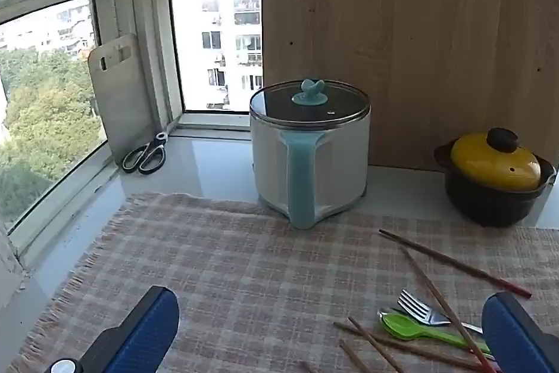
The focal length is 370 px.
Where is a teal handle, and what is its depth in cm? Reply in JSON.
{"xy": [300, 143], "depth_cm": 42.7}
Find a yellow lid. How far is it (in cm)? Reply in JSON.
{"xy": [492, 159], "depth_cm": 48.3}
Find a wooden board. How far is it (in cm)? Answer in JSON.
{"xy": [462, 33], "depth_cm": 51.6}
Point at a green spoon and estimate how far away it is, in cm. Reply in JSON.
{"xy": [396, 323], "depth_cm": 37.1}
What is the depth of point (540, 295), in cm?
39.9
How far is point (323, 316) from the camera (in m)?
0.390
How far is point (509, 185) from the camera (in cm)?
46.5
